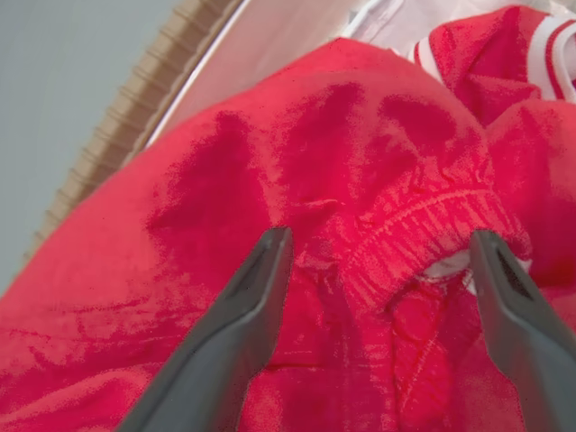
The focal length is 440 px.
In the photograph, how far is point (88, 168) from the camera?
0.404 ft

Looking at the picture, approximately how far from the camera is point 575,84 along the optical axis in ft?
0.49

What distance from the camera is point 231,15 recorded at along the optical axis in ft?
0.42

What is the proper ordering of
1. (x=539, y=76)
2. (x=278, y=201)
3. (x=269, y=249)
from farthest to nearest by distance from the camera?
(x=539, y=76), (x=278, y=201), (x=269, y=249)

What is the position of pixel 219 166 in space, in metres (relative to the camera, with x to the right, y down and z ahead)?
(-0.016, -0.012, 0.110)

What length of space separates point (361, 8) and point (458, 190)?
3.39 inches

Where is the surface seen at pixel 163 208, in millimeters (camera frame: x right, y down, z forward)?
(-28, -2, 108)

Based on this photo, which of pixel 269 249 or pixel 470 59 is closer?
pixel 269 249

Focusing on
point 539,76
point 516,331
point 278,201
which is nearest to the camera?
point 516,331

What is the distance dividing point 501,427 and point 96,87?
34.0 cm

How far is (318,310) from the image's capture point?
123 millimetres

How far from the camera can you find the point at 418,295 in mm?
124

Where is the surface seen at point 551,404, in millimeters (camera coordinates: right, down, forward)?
(40, 29, 61)

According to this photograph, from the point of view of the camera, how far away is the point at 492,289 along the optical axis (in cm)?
8.1

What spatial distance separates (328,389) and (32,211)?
0.991 feet

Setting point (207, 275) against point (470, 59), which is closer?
point (207, 275)

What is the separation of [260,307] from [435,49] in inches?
5.19

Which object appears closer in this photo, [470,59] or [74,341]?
[74,341]

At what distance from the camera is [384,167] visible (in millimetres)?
117

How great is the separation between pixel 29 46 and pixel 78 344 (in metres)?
0.35

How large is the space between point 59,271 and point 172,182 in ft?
0.10

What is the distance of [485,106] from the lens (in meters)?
0.15

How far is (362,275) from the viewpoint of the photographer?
0.384ft
